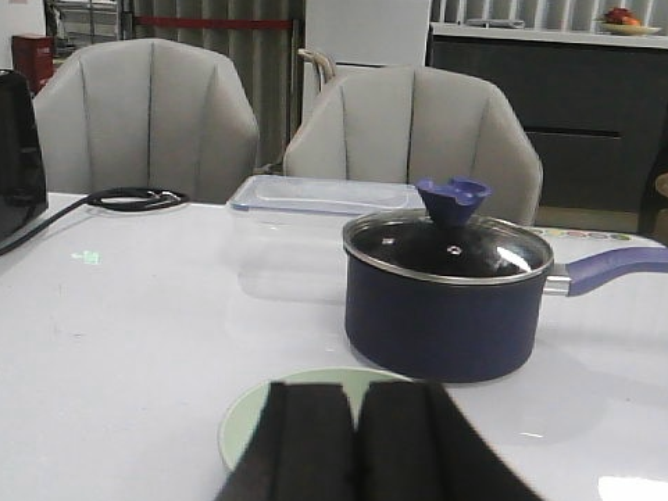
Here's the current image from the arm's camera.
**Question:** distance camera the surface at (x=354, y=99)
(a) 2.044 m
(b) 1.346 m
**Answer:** (b) 1.346 m

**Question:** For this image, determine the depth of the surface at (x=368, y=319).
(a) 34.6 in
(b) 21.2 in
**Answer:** (b) 21.2 in

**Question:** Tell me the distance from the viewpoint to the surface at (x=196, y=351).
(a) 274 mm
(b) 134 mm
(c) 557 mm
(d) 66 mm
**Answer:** (c) 557 mm

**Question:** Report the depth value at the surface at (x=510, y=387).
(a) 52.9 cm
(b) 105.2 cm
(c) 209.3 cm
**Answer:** (a) 52.9 cm

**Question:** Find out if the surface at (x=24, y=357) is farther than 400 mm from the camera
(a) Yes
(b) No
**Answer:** (a) Yes

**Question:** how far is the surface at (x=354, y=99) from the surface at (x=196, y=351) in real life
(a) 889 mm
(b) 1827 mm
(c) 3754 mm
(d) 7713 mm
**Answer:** (a) 889 mm

